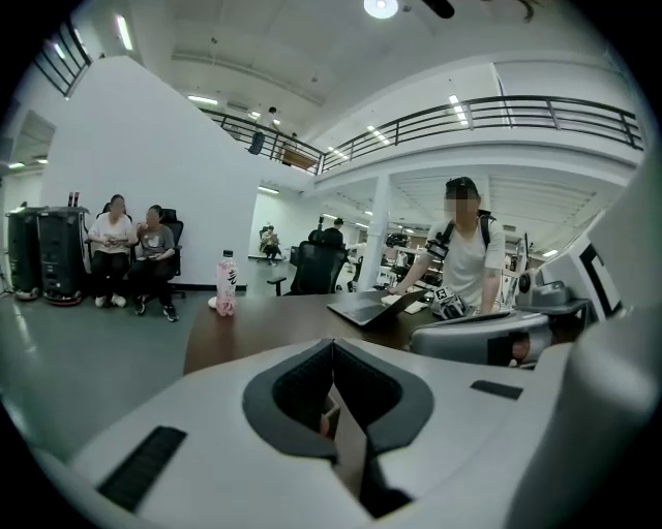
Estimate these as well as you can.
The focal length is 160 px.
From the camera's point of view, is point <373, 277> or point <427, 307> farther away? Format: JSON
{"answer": "point <373, 277>"}
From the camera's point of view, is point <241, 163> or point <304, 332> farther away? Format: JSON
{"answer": "point <241, 163>"}
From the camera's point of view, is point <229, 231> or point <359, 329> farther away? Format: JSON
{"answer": "point <229, 231>"}
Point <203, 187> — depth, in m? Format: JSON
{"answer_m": 1.64}
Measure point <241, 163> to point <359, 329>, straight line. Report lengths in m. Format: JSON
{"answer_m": 2.59}
